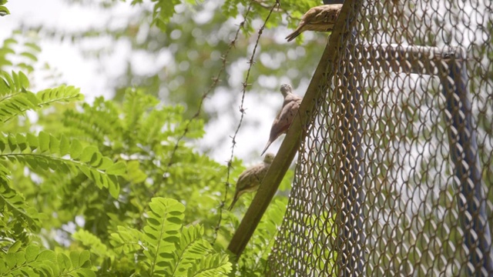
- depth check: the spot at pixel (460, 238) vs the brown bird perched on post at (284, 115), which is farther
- The brown bird perched on post at (284, 115).
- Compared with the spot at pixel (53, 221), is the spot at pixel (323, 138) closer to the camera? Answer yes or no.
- Yes.
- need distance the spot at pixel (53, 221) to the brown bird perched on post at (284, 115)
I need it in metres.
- 1.14 m.
